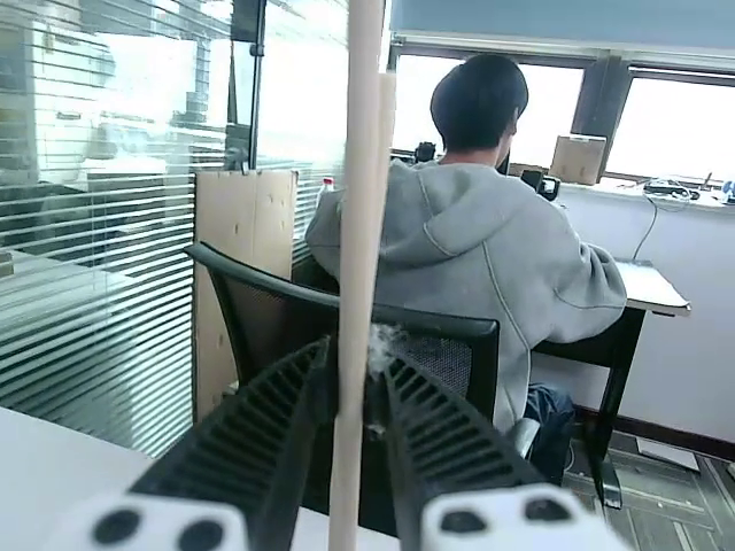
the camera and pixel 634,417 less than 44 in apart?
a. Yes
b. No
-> b. No
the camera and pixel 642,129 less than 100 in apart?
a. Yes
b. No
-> a. Yes
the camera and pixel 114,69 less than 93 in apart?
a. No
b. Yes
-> b. Yes
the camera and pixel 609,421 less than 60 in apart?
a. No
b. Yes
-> a. No
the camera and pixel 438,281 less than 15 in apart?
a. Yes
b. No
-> b. No
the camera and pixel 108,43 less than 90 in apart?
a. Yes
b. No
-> a. Yes
